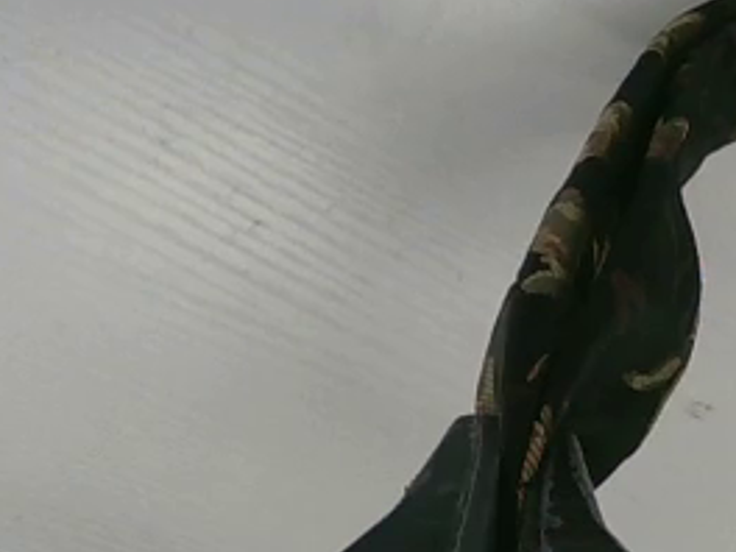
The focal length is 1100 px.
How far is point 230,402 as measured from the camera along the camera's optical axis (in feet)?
1.09

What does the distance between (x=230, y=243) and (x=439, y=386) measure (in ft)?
0.24

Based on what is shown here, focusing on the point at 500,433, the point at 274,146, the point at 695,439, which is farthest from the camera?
the point at 695,439

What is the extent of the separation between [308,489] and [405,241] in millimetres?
84

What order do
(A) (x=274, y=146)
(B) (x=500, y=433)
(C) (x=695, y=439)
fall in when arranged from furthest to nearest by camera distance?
(C) (x=695, y=439) → (A) (x=274, y=146) → (B) (x=500, y=433)

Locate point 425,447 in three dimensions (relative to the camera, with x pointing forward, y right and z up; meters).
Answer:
(0.333, 0.018, -0.052)

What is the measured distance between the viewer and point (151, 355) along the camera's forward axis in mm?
328

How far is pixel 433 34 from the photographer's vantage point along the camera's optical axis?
0.30 m

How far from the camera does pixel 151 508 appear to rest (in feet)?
1.12

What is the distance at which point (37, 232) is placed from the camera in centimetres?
31.9

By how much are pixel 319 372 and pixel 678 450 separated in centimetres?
11.3

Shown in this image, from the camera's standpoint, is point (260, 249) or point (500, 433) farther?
point (260, 249)

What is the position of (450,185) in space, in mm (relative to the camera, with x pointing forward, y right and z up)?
(310, 24, 25)

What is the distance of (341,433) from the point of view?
0.33 meters

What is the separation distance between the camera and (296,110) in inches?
12.03

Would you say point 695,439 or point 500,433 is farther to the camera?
point 695,439

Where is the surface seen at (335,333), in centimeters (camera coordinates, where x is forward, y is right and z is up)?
(32.4, -0.8, -1.7)

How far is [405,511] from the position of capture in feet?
0.35

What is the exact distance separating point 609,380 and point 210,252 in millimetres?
179

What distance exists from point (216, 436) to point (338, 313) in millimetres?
53

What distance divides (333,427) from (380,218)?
66mm

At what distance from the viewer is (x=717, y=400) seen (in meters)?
0.33
